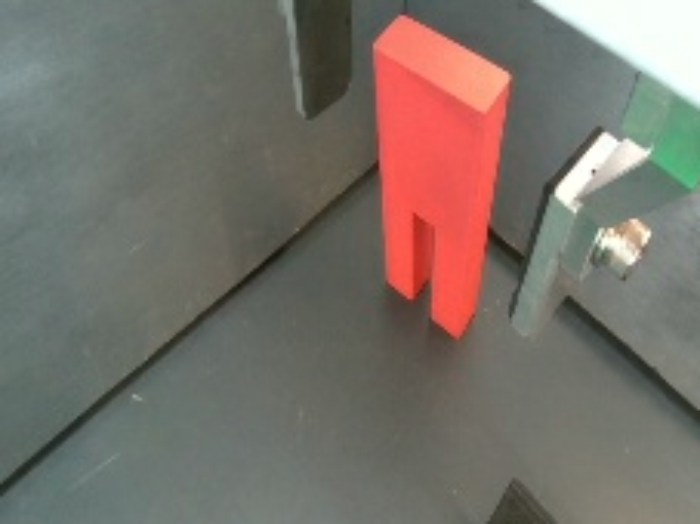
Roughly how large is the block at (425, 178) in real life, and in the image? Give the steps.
True span ≈ 14.8 cm
Opposite edges: (407, 298), (446, 39)
Apparent span = √((446 − 407)² + (298 − 39)²) = 262 px
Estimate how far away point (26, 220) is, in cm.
27.9
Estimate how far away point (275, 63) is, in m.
0.354
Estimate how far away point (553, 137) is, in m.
0.344
